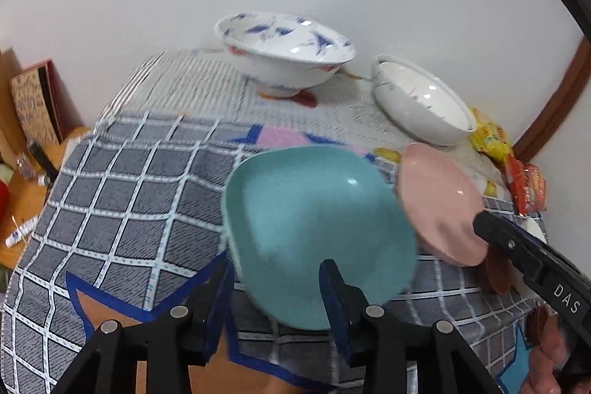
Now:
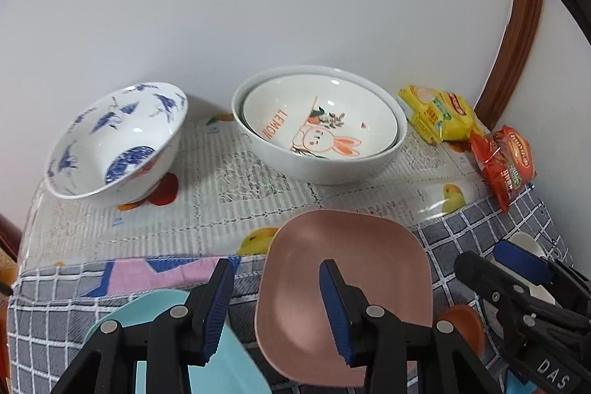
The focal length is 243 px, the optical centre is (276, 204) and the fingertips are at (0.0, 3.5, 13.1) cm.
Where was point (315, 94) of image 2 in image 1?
[414, 85]
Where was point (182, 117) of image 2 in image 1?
[346, 54]
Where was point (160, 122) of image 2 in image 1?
[309, 52]
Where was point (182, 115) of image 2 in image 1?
[345, 52]
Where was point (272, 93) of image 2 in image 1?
[392, 71]
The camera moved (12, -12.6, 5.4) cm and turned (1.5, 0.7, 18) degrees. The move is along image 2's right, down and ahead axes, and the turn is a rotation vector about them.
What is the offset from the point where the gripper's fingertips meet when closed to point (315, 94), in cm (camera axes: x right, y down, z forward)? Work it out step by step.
In image 1: (414, 85)
Lens distortion: too large to triangulate
Estimated depth ~ 31.4 cm
Right of the camera ~ 5.4 cm
Down from the camera ~ -15.5 cm
Offset = (right, down, depth) - fingertips = (5.4, -15.5, 31.4) - (0.0, 3.5, 13.1) = (5.4, -19.0, 18.3) cm
If I closed now, would that point be between the fingertips? no
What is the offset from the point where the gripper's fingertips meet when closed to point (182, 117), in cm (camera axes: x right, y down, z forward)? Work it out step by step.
In image 1: (346, 54)
Lens distortion: too large to triangulate
Estimated depth ~ 20.3 cm
Right of the camera ~ -8.7 cm
Down from the camera ~ -8.1 cm
Offset = (right, down, depth) - fingertips = (-8.7, -8.1, 20.3) - (0.0, 3.5, 13.1) = (-8.7, -11.6, 7.2) cm
If I closed now, would that point be between the fingertips? no
